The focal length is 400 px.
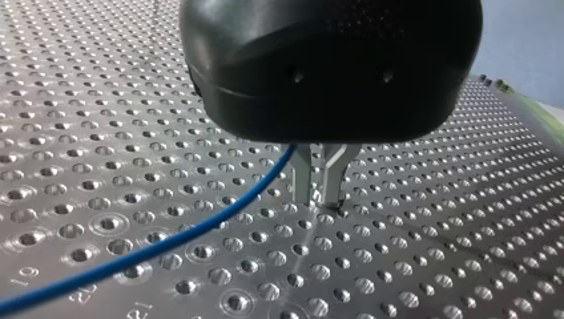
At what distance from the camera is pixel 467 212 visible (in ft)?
0.851

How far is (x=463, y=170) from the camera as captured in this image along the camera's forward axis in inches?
12.51

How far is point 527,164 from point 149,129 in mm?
331

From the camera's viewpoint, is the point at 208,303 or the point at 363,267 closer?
the point at 208,303

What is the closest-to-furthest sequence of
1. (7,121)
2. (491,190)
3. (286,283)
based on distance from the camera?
(286,283), (7,121), (491,190)

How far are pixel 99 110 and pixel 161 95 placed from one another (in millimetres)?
55

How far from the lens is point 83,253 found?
0.493 ft

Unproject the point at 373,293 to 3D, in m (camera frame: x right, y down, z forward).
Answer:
(0.037, 0.052, 0.173)

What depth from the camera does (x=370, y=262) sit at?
0.190 metres

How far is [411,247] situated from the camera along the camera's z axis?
0.686ft

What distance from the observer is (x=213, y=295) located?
149mm

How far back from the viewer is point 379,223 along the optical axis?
0.222 meters

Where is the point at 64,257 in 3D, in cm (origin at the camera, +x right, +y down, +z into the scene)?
(-8.0, 3.1, 14.6)

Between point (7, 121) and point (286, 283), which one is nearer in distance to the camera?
point (286, 283)

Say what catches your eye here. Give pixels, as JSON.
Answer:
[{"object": "cable", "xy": [165, 242]}]

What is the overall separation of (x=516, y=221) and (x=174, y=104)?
243 mm

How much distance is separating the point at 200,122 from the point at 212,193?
79 mm

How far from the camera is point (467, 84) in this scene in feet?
2.026
